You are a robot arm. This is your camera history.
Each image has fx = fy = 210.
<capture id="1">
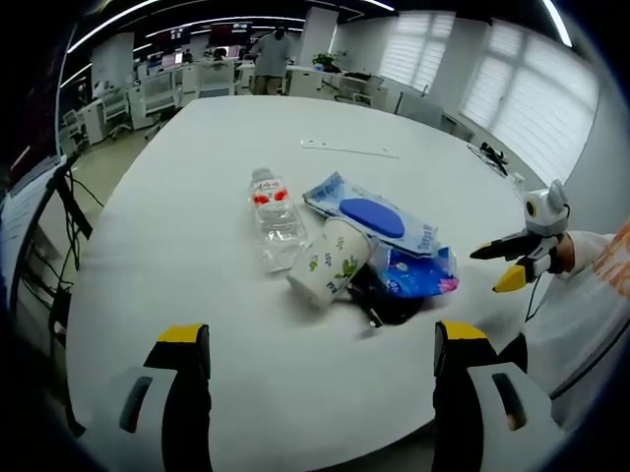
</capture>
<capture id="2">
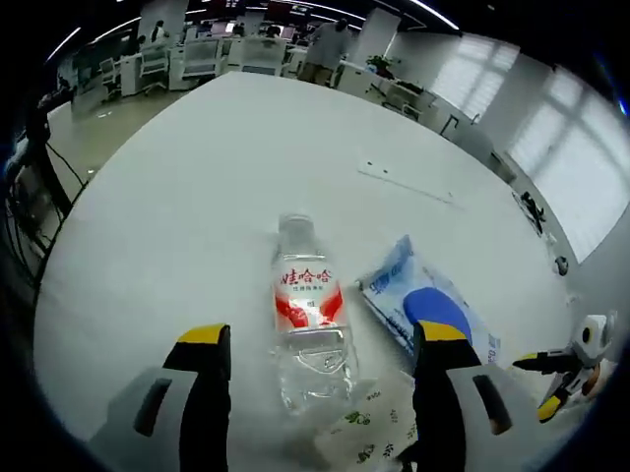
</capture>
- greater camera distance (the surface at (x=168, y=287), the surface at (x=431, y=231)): the surface at (x=431, y=231)
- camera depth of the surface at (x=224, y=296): 16.7 cm
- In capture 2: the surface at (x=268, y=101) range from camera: 44.4 cm
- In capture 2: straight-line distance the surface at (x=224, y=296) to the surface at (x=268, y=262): 5.6 cm
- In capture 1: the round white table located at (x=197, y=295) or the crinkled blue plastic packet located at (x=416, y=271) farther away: the crinkled blue plastic packet
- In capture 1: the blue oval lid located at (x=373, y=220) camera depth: 30.8 cm
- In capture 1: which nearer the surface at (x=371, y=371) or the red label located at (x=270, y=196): the surface at (x=371, y=371)
